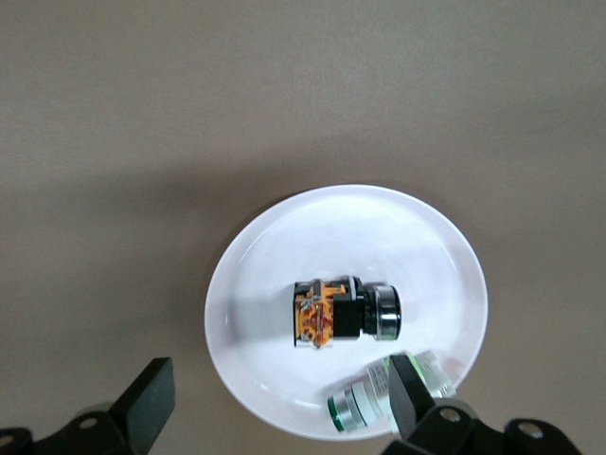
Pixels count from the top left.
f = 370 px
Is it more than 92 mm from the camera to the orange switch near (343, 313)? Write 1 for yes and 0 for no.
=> 1
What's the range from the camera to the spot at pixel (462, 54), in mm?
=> 216
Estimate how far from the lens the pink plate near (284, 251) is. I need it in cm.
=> 24
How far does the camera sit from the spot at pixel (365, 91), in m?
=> 0.22
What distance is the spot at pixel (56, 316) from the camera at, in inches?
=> 10
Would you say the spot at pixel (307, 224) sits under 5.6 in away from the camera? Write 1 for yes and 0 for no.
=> 0
